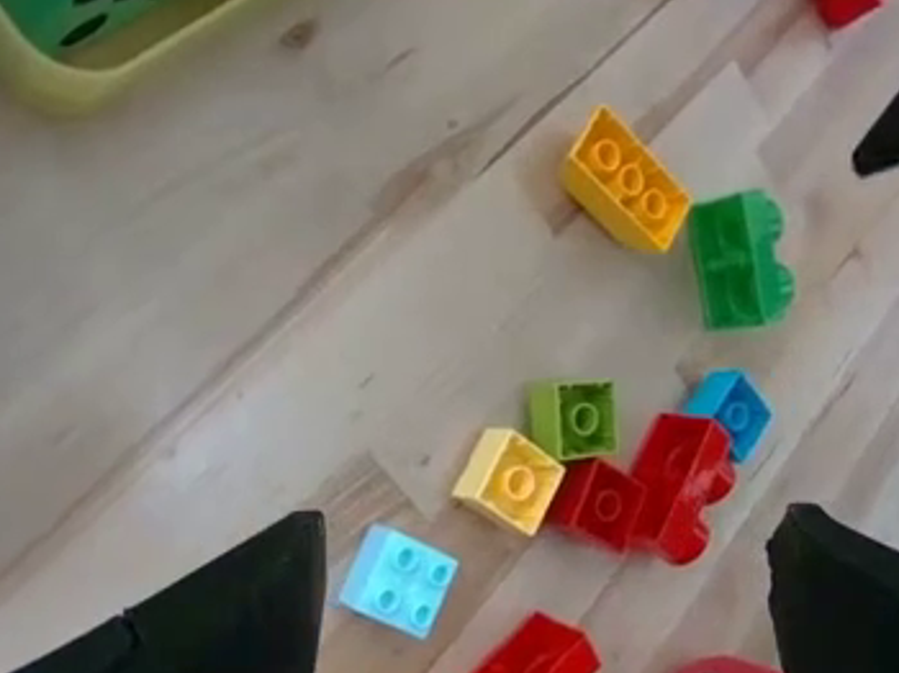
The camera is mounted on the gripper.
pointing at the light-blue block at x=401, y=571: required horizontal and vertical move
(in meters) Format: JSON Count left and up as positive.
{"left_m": 0.035, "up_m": -0.108}
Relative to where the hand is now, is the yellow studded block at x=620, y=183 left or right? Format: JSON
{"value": "right"}
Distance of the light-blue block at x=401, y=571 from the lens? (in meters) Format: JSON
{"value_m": 0.303}
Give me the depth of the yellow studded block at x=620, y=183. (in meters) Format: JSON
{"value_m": 0.355}
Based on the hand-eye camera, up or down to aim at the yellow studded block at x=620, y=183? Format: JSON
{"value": "up"}
